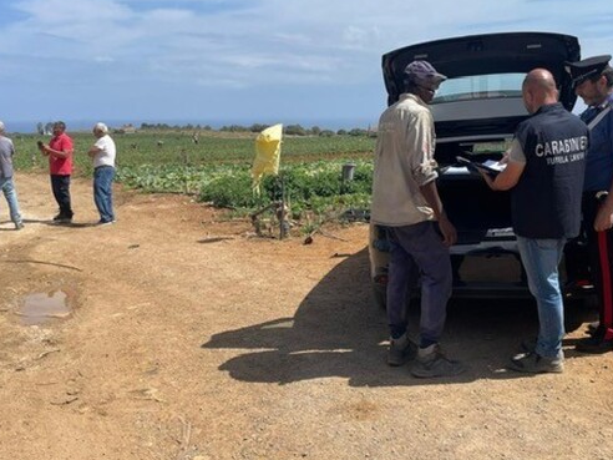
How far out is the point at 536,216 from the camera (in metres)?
4.30

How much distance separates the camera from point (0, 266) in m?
8.79

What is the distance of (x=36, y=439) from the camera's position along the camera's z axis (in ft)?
13.3

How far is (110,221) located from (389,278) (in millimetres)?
8001

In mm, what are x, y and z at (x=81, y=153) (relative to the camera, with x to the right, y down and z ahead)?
(-10933, -3718, 33694)

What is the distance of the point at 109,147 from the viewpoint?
37.5ft

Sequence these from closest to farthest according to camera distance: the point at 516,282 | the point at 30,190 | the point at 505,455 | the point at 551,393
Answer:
the point at 505,455
the point at 551,393
the point at 516,282
the point at 30,190

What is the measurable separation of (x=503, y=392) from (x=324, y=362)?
4.31ft

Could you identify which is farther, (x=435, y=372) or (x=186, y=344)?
(x=186, y=344)

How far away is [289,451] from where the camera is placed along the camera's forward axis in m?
3.74

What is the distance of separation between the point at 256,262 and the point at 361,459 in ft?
16.7

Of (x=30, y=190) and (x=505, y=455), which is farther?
(x=30, y=190)

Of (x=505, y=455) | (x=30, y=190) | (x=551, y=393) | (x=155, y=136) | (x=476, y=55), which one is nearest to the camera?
(x=505, y=455)

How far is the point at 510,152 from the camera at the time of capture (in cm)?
428

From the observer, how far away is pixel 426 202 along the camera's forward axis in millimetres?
4493

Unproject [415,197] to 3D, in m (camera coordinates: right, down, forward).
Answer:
(0.73, -0.22, 4.52)

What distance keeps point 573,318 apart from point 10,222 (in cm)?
997

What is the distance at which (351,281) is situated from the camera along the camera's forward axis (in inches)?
293

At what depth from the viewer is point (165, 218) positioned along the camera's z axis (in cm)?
1238

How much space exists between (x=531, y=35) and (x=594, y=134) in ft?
4.79

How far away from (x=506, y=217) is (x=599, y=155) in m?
1.46

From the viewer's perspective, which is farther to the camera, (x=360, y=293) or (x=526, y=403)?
(x=360, y=293)

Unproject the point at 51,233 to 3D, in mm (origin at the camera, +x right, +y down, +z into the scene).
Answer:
(-4019, 52, 11013)
